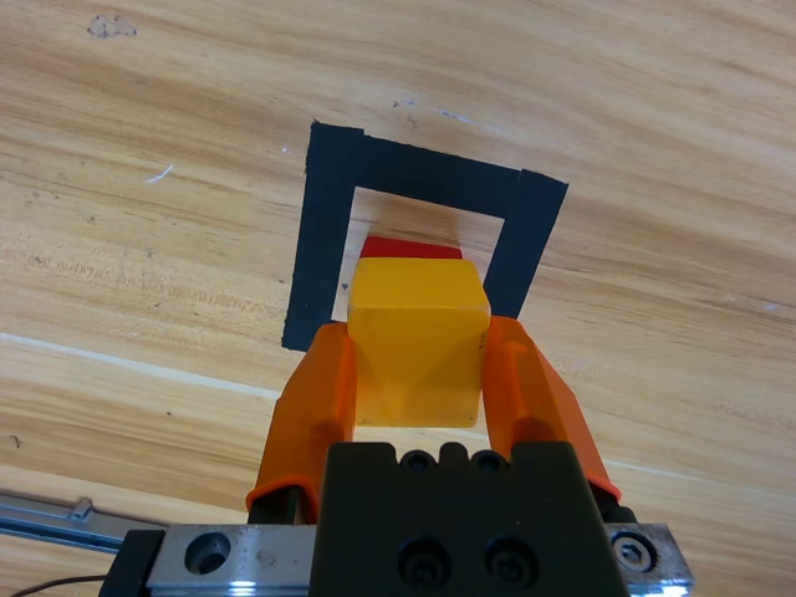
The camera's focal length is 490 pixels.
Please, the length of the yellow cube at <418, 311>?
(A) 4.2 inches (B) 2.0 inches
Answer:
B
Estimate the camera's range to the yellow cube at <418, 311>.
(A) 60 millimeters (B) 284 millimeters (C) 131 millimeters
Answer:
C
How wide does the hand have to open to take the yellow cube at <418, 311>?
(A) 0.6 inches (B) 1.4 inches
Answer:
B
